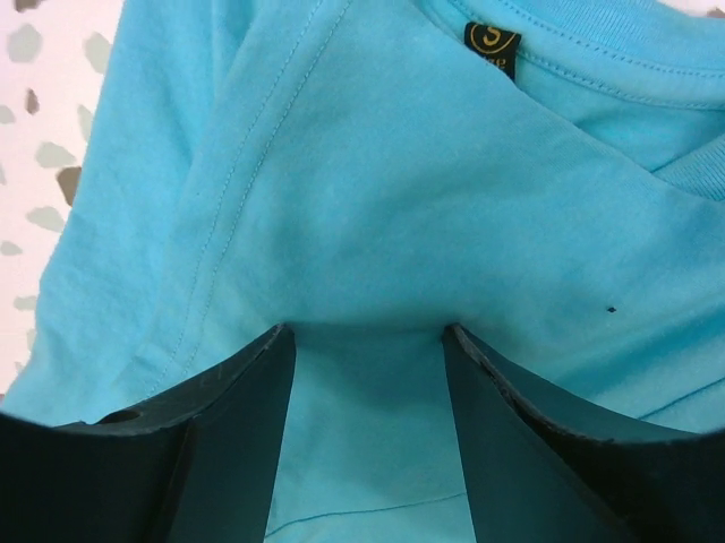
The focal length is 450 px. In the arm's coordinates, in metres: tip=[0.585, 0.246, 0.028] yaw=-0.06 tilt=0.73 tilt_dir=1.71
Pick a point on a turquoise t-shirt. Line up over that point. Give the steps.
Turquoise t-shirt: pixel (318, 166)
Going straight down, the gripper lands at: (367, 332)
Gap right in the image ≈ -0.012 m
Gap up in the image ≈ 0.053 m
Image right, in the arm's axes = (cos(yaw), sin(yaw)) = (cos(-0.06), sin(-0.06)) = (0.998, -0.060)
Image up, in the arm's axes = (-sin(yaw), cos(yaw)) = (0.060, 0.998)
Move = gap right × image right + gap up × image up = -0.012 × (0.998, -0.060) + 0.053 × (0.060, 0.998) = (-0.009, 0.054) m
New position = tip + move = (0.585, 0.246) + (-0.009, 0.054) = (0.576, 0.300) m
Distance to move = √((-0.009)² + 0.054²) = 0.055 m
Lined up already (within 0.02 m)? 0.055 ≥ 0.02, so no
